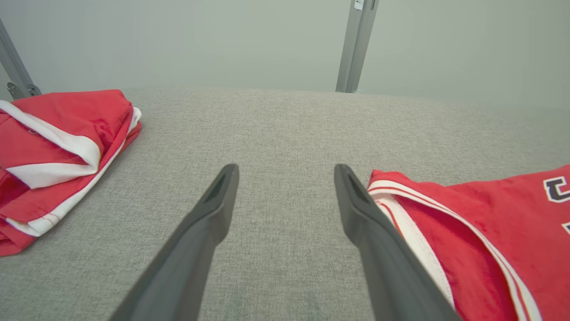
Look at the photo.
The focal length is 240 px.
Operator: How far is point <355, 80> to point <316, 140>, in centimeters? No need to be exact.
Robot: 54 centimeters
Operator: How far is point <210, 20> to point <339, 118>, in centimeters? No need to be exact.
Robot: 51 centimeters
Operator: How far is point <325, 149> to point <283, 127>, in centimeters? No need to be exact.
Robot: 7 centimeters
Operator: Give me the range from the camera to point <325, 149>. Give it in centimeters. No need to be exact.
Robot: 27 centimeters
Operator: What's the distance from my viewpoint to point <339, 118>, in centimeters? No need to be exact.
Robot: 33 centimeters
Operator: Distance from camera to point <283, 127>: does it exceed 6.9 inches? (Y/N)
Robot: Y
